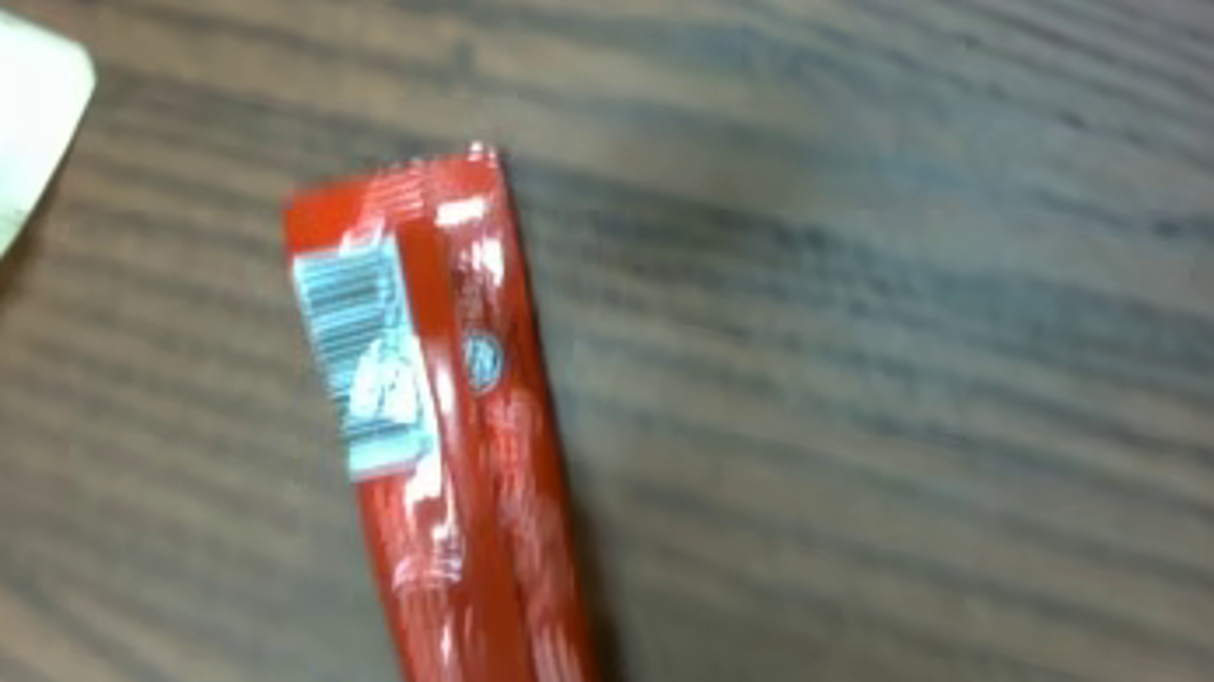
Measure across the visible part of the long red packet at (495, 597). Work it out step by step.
Physical size: about 2.8 cm
Endpoints: (390, 622), (574, 580)
Size in pixels = sqrt((574 - 390)^2 + (622 - 580)^2) = 189 px
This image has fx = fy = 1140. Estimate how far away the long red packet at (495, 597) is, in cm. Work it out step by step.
Distance = focal length * physical size / size in pixels = 1140 * 2.8 / 189 = 16.9 cm
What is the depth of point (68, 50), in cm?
17.7
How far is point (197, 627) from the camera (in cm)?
17.8
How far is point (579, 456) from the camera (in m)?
0.167
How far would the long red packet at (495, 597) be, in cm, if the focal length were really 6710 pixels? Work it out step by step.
Distance = focal length * physical size / size in pixels = 6710 * 2.8 / 189 = 99.4 cm
